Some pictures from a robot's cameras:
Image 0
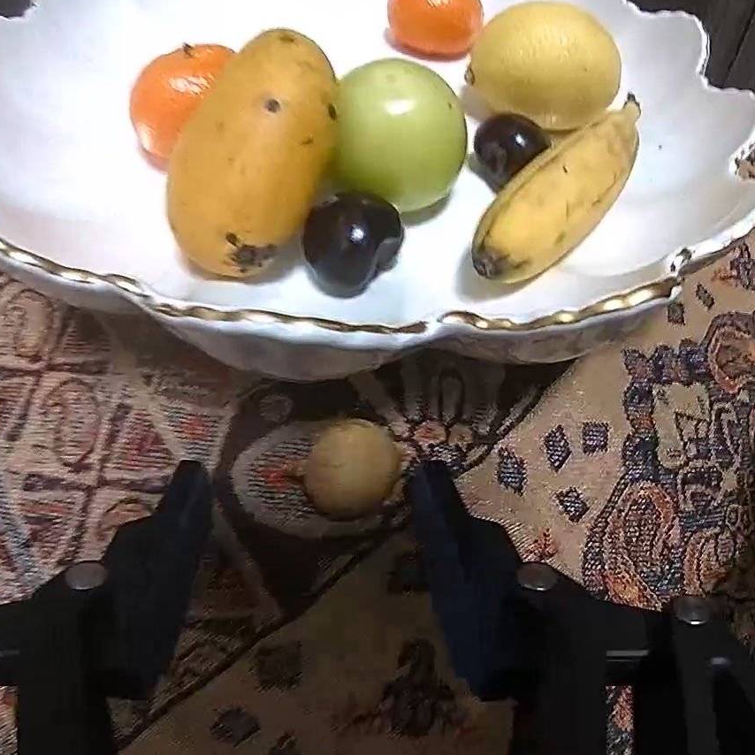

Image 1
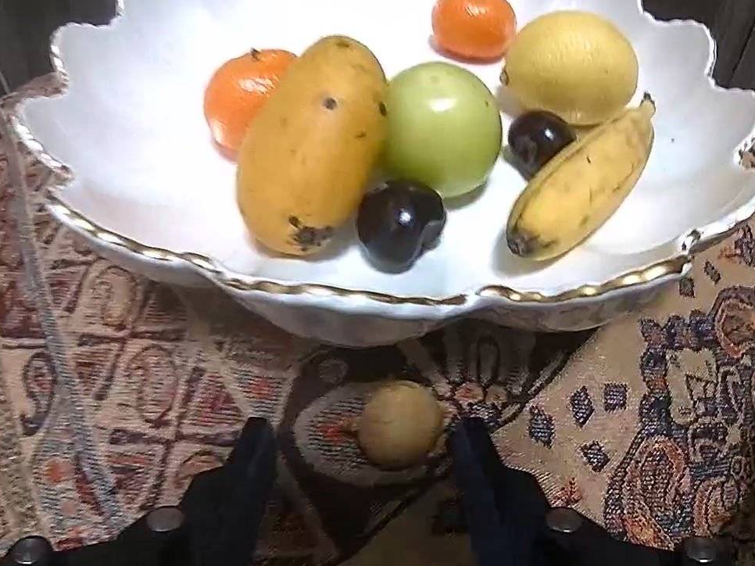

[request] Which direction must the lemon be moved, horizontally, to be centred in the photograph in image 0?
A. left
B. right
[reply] A. left
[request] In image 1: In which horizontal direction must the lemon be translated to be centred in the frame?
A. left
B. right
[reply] A. left
